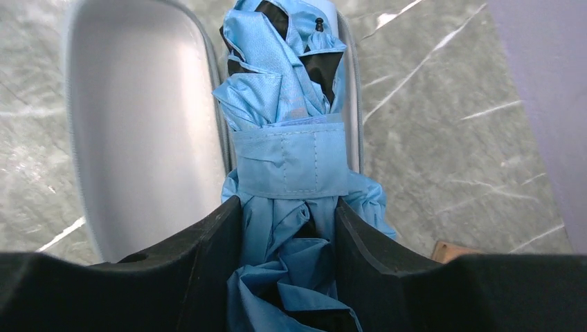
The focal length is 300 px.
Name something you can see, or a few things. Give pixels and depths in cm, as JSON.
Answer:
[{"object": "table", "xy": [429, 138], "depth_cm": 24.6}, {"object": "case", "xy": [145, 138], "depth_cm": 18.5}, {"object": "folded sky-blue fabric umbrella", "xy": [287, 90], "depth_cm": 12.3}]

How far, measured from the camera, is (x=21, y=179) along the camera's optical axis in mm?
169

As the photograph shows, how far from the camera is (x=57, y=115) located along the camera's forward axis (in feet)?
0.56

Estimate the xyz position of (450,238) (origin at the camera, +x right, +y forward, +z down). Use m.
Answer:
(0.137, 0.268, 0.066)

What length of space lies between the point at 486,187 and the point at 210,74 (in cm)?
25.4

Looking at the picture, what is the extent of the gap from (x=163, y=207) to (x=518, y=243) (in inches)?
12.91

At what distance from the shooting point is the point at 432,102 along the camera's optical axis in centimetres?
24.2

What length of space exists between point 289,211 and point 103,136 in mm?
131

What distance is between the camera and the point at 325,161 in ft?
0.41

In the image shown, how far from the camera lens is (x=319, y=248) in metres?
0.12

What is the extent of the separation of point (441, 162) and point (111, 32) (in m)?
0.25

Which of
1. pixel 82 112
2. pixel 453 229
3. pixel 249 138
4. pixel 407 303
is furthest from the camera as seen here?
pixel 453 229

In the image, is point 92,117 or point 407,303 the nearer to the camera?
point 407,303

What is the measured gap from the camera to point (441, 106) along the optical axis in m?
0.24

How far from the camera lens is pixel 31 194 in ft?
0.56

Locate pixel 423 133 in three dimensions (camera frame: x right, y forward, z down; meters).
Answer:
(0.102, 0.244, -0.026)

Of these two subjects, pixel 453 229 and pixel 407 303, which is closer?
pixel 407 303

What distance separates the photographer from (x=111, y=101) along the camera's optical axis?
17.7 cm
